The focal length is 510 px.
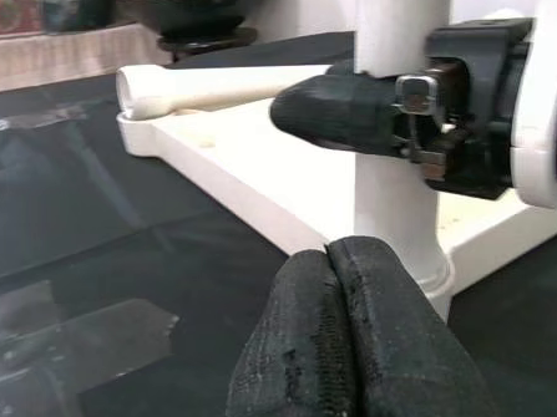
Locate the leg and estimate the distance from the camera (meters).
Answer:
(401,26), 0.164 meters

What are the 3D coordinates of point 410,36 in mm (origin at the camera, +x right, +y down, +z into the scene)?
(44, -57, 165)

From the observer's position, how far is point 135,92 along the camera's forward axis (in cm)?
43.4

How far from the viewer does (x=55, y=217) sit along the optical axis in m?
0.380

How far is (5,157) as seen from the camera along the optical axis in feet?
1.635

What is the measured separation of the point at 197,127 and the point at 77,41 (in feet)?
3.454

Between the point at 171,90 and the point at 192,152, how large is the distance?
8.7cm

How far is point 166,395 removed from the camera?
0.725 ft

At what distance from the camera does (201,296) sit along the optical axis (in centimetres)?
28.1

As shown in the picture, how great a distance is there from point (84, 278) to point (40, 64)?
118.9cm

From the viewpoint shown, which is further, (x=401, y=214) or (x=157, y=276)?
(x=157, y=276)

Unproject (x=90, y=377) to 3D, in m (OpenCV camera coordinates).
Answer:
(-0.086, 0.078, 0.234)

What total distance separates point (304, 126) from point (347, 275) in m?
0.127

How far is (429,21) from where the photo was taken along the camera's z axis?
6.42 inches

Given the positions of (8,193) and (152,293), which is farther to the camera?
(8,193)

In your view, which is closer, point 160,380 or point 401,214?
point 401,214

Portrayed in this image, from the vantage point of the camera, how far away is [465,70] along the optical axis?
0.154m

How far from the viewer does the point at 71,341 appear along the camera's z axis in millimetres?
256
